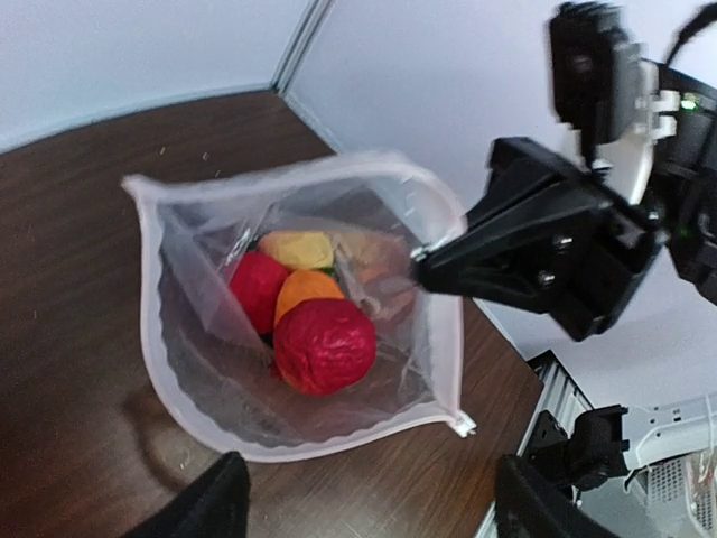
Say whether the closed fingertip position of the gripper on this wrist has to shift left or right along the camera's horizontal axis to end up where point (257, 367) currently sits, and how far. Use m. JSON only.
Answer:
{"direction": "left", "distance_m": 0.097}

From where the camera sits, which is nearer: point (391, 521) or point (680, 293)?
point (391, 521)

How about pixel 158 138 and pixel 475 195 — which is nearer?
pixel 158 138

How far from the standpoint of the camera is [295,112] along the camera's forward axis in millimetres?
608

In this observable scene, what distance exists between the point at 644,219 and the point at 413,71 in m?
0.492

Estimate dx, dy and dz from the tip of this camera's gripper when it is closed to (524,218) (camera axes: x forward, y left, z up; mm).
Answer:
(48, -62, 78)

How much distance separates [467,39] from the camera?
0.459m

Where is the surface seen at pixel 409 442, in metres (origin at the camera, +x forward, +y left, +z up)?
(0.384, -0.045, -0.176)

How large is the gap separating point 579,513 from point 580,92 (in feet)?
0.469

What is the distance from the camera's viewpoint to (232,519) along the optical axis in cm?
8.0

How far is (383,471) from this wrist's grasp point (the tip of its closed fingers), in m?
0.294

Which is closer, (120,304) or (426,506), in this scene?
(120,304)

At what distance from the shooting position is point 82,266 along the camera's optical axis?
0.296 metres

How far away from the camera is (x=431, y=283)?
14.5 cm

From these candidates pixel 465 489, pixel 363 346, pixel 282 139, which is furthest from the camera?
pixel 282 139

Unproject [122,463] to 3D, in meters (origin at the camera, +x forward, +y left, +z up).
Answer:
(0.234, 0.197, -0.147)

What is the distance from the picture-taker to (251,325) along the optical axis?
1.025 feet

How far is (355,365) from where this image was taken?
0.845 feet

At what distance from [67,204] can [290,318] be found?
0.971 ft

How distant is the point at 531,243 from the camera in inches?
6.27

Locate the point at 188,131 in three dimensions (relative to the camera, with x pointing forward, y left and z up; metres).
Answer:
(0.459, 0.251, 0.208)

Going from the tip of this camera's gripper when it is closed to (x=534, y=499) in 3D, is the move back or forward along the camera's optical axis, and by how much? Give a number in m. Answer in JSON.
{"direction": "back", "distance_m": 0.026}

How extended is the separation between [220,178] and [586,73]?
1.420 feet

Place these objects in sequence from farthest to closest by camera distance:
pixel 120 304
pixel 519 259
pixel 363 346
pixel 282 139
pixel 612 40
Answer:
pixel 282 139 > pixel 120 304 > pixel 363 346 > pixel 519 259 > pixel 612 40

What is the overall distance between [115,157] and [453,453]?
1.780 ft

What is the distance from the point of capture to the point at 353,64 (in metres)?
0.573
